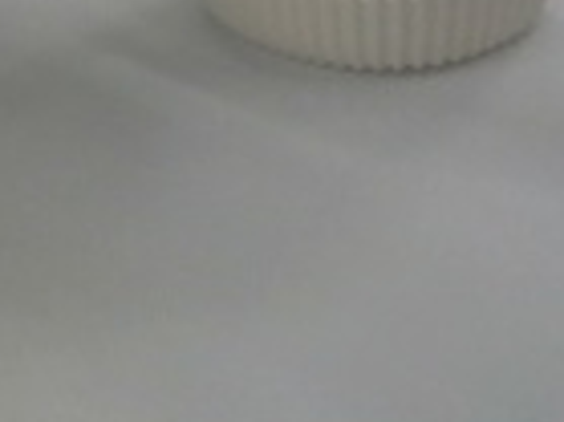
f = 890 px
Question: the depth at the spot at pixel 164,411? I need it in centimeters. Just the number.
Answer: 21.5

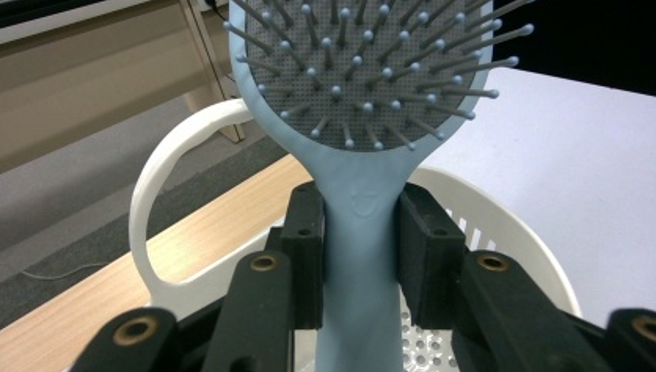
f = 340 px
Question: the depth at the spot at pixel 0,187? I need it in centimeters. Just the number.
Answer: 164.4

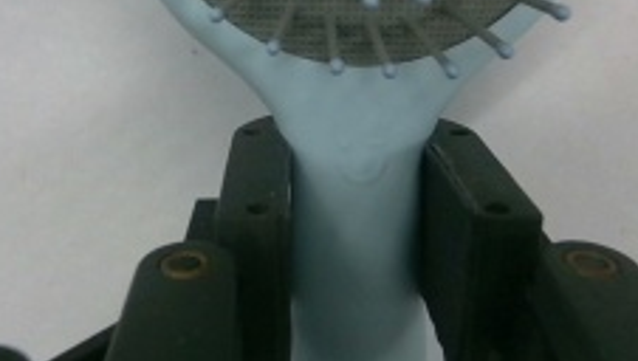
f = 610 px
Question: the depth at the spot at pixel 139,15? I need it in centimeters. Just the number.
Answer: 12.9

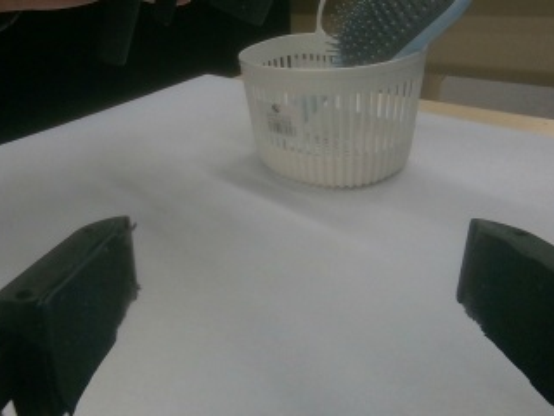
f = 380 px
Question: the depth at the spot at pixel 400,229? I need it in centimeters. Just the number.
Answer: 27.5

